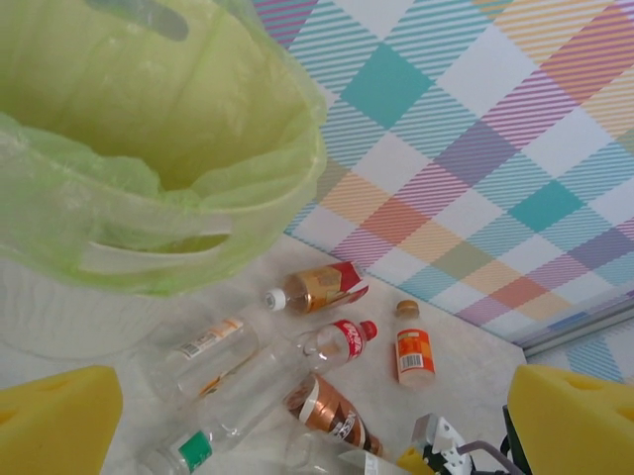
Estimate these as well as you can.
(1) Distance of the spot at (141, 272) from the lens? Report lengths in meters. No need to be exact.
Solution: about 0.25 m
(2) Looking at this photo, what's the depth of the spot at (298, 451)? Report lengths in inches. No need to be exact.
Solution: about 19 in
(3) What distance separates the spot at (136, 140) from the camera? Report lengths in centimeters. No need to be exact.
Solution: about 45 cm
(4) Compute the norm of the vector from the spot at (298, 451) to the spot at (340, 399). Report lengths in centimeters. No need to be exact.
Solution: about 8 cm
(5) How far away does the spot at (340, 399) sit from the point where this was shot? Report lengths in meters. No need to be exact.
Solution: about 0.49 m
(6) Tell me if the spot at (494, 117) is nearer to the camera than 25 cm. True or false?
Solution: false
